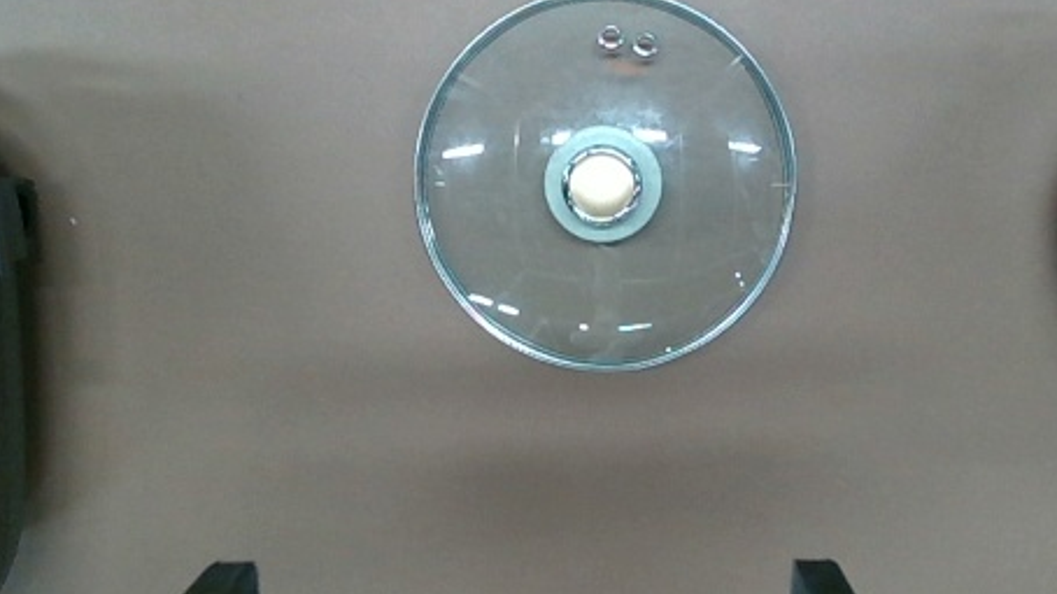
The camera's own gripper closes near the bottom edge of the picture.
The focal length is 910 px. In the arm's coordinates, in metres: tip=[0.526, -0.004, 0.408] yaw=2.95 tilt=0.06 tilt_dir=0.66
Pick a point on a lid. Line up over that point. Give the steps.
Lid: at (606, 147)
Where the gripper would land: (594, 252)
Offset right in the image ≈ 0.010 m
Offset up in the image ≈ 0.066 m
Image right, in the arm's axes = (cos(yaw), sin(yaw)) = (cos(2.95), sin(2.95)) = (-0.982, 0.190)
Image up, in the arm's axes = (-sin(yaw), cos(yaw)) = (-0.190, -0.982)
Move = offset right × image right + offset up × image up = 0.010 × (-0.982, 0.190) + 0.066 × (-0.190, -0.982) = (-0.022, -0.063) m
New position = tip + move = (0.526, -0.004) + (-0.022, -0.063) = (0.504, -0.067) m
Length of the move = √((-0.022)² + (-0.063)²) = 0.067 m
Lined up before moving (within 0.02 m)? 0.067 ≥ 0.02, so no
